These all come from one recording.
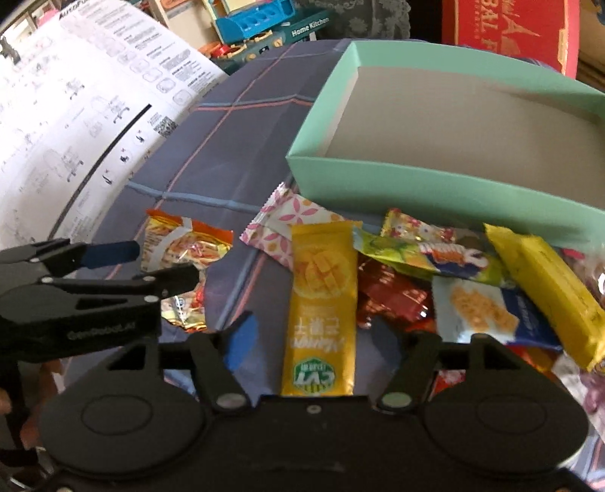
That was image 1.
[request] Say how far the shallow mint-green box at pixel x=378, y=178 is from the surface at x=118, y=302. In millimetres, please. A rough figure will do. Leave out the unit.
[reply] 174
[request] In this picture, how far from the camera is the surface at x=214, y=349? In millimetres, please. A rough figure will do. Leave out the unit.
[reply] 78
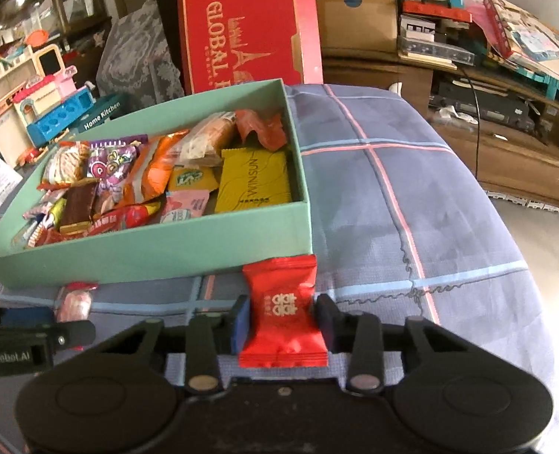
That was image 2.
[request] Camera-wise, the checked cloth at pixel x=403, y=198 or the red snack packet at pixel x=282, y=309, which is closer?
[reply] red snack packet
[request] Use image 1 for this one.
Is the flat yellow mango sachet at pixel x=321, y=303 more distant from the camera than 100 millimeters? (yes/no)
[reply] Yes
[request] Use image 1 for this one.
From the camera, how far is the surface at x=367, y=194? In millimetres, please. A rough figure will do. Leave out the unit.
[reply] 204
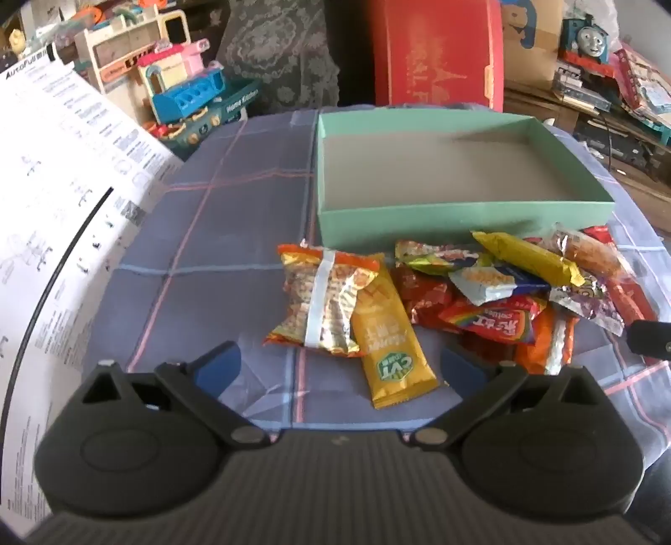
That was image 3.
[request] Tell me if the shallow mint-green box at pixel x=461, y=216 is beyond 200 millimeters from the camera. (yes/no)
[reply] Yes
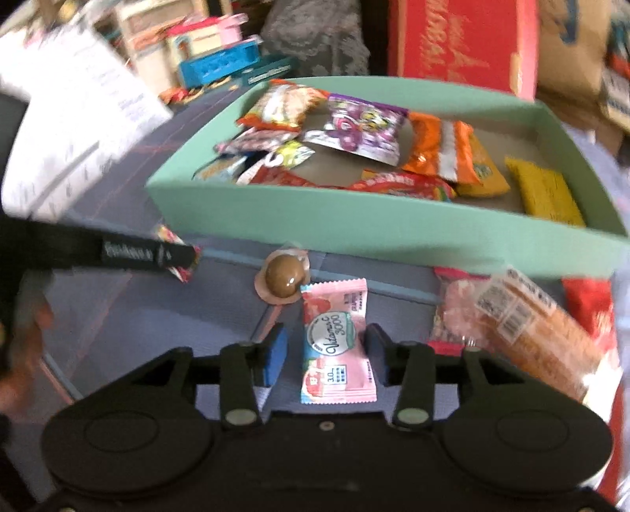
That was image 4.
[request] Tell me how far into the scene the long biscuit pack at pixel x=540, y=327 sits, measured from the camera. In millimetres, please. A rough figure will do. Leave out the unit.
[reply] 120
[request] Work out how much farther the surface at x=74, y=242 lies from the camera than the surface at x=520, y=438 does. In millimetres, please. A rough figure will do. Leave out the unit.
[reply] 51
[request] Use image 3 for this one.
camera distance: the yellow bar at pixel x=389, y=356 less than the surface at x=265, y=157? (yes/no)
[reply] Yes
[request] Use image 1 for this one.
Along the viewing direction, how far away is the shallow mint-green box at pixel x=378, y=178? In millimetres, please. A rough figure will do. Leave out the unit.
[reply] 186
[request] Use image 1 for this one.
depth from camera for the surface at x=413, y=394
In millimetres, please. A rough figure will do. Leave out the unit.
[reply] 56
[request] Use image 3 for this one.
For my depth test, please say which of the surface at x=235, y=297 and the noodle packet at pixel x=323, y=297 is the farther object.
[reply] surface at x=235, y=297
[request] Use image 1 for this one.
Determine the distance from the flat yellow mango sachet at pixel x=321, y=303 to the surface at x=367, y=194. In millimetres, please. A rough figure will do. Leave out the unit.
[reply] 87
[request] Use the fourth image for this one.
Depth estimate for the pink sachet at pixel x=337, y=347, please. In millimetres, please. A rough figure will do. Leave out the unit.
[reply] 142
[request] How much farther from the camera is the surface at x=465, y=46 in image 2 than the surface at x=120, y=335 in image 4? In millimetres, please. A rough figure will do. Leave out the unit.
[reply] 333
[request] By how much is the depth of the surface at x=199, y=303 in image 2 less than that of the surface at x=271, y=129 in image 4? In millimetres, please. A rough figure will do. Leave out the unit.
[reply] 124
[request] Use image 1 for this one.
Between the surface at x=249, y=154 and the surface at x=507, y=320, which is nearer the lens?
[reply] surface at x=507, y=320
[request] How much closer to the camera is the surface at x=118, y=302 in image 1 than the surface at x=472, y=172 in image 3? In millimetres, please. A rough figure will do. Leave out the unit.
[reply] 293
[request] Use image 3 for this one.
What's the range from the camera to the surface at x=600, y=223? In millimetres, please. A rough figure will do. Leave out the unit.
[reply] 301
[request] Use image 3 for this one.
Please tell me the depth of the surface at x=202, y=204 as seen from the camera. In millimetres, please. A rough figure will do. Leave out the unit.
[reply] 403
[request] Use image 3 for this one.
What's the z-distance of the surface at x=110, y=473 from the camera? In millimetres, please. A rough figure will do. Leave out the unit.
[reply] 38
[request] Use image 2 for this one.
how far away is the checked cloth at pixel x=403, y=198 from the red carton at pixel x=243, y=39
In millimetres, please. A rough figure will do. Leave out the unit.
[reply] 541
